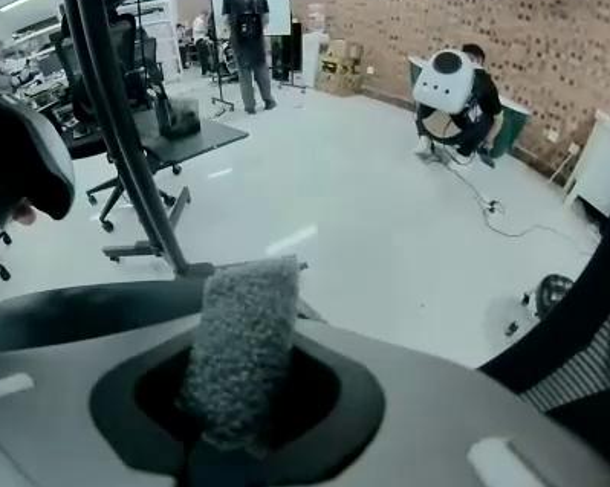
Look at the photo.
Input: Checking: how far is the surface at x=372, y=48 from my camera right now? Measure in m. Digits only.
Output: 2.5
Input: What's the range from the camera to the surface at x=306, y=28? Measure in m. Digits only.
Output: 2.7
Input: How far does the surface at x=110, y=183 lie from the point of view of this shot? Measure in m. Digits only.
Output: 1.1
Input: Let me know the depth of the surface at x=418, y=211. Measure in m. Digits only.
Output: 1.4
Input: Give me the range from the camera to the surface at x=413, y=75. Measure in m. Digits only.
Output: 1.9
Input: What depth would a depth sensor at the camera report for the surface at x=353, y=315? Measure in m. Digits only.
Output: 0.9
Input: How far away from the viewer does the surface at x=214, y=182 sit? Measure in m. Digits only.
Output: 1.4
